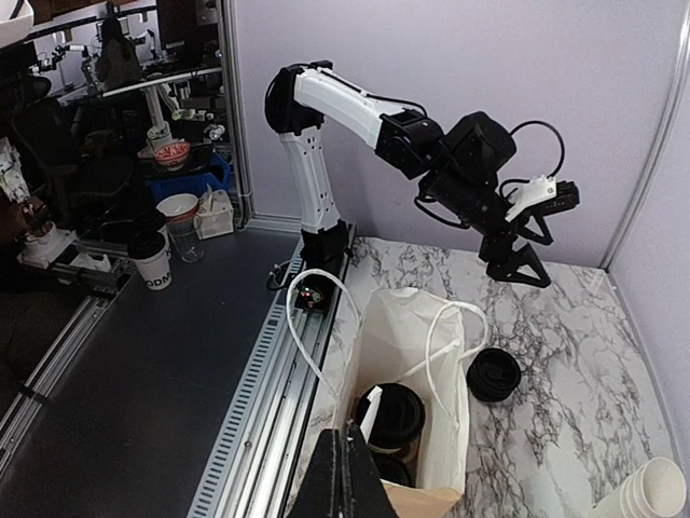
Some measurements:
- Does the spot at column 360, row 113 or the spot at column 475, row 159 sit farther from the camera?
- the spot at column 360, row 113
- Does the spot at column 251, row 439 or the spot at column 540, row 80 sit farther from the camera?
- the spot at column 540, row 80
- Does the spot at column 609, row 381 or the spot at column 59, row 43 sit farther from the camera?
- the spot at column 59, row 43
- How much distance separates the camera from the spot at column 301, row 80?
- approx. 52.4 centimetres
